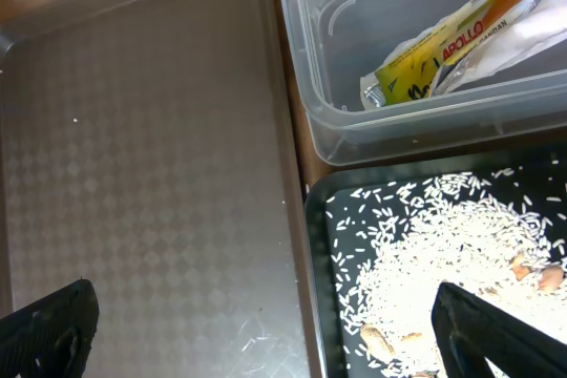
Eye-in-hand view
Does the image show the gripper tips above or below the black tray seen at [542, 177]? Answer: below
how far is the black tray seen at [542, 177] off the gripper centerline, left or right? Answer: 17.7 cm right
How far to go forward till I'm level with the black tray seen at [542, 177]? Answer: 12.6 cm
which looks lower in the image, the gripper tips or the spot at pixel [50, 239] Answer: the gripper tips
